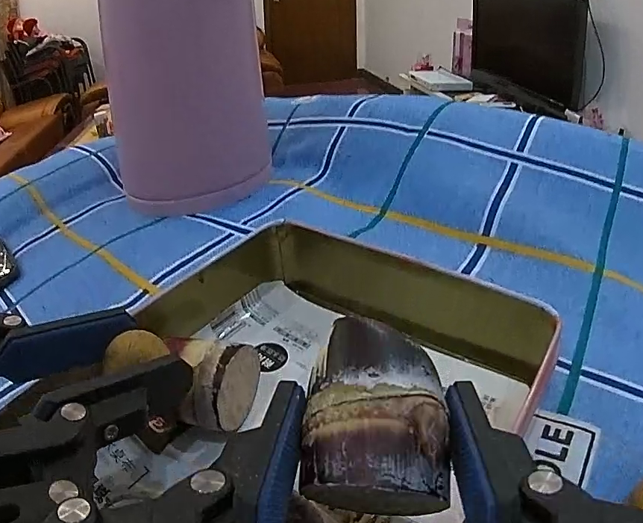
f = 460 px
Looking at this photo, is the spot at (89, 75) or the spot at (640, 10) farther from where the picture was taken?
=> the spot at (89, 75)
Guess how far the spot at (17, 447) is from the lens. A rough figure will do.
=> approx. 3 inches
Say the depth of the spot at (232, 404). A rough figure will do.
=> approx. 7 inches
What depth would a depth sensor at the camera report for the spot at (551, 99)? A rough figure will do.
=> approx. 61 inches
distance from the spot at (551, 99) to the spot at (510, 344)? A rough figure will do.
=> approx. 68 inches
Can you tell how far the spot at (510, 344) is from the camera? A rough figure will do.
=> approx. 7 inches
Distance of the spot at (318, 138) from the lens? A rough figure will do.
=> approx. 16 inches
